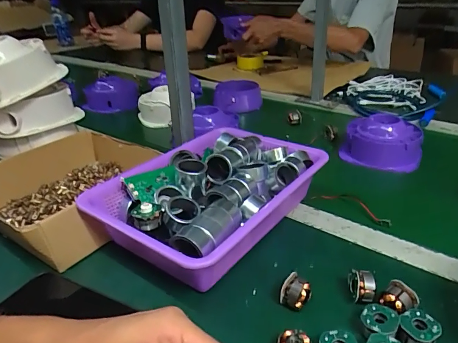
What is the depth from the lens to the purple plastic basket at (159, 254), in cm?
46.3
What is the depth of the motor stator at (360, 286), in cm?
36.1
